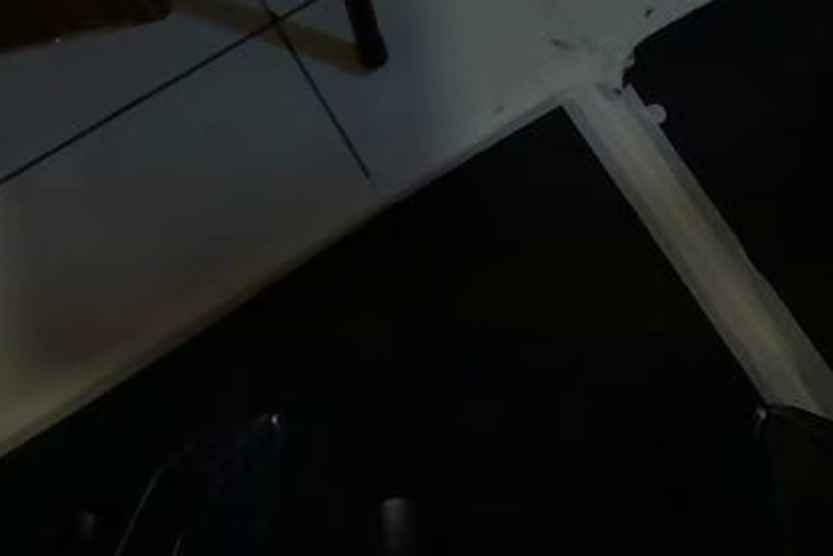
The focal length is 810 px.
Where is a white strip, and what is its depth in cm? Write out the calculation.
Pixel: (789, 372)
Opposite edges: (690, 288), (743, 251)
Size in pixels = √((743 - 690)² + (288 - 251)²) = 65 px
True size ≈ 5.6 cm
Distance from the camera = focal length · true size / size in pixels = 810 · 5.6 / 65 = 69.8 cm
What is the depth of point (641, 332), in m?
0.694
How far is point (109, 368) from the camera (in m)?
0.696
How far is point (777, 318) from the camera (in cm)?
69.2
